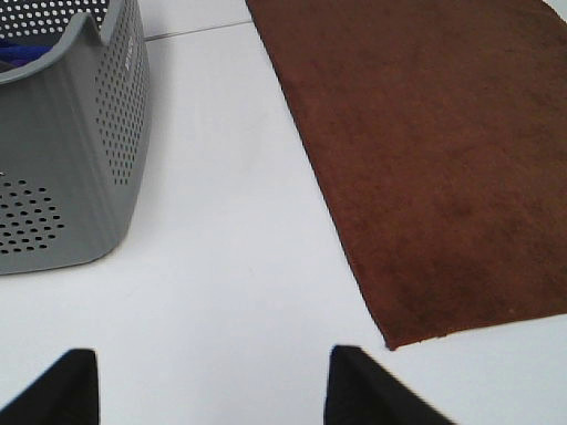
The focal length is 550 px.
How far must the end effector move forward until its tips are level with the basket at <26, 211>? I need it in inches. approx. 11.2 in
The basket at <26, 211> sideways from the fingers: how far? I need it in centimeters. left: 13.1 cm
